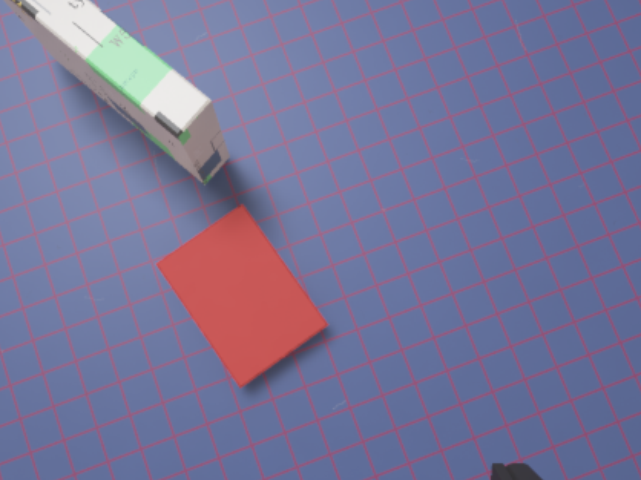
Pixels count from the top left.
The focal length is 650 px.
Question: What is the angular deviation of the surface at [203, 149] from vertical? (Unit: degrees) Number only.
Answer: 0

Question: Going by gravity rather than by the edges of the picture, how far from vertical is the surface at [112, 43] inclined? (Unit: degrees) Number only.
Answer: 90

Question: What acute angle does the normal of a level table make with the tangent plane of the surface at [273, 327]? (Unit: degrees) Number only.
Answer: 90

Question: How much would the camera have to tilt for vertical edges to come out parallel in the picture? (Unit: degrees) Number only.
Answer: 82

